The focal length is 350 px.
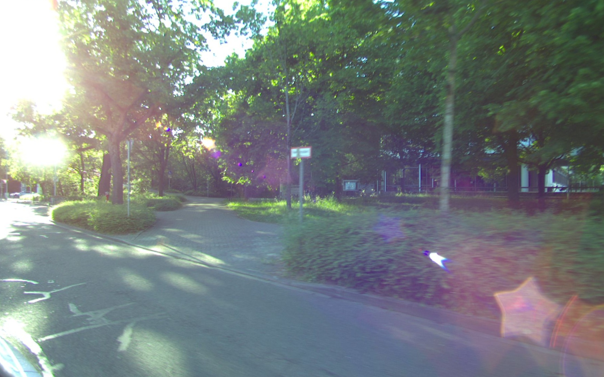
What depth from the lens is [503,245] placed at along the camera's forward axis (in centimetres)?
430

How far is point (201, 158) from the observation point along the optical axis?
3896 centimetres

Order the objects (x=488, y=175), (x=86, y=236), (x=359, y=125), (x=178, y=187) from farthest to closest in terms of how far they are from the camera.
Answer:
(x=178, y=187), (x=488, y=175), (x=359, y=125), (x=86, y=236)

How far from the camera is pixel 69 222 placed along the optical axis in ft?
49.0

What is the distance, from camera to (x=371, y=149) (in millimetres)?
19991

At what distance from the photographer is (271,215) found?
50.1 feet

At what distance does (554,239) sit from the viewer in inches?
162

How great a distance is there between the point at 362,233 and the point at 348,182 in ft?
117

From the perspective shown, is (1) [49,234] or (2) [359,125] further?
(2) [359,125]

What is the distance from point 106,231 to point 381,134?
19.8 m

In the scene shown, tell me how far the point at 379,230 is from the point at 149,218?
1068 centimetres

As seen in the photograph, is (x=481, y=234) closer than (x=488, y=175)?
Yes

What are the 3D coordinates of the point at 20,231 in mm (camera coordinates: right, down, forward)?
(-9986, 1495, 11869)

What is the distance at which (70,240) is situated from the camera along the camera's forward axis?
32.4 feet

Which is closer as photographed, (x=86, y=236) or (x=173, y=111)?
(x=86, y=236)

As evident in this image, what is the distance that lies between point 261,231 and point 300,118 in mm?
10847

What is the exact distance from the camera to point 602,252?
150 inches

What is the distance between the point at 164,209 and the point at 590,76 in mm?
21625

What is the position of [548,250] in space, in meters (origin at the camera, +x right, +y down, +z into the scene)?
(2.67, 0.65, 3.87)

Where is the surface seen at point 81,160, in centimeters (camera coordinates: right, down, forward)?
(-3031, -379, 4627)

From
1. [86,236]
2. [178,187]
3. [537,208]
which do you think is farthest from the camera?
[178,187]

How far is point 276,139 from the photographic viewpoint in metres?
19.3

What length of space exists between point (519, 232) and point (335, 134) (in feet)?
52.9
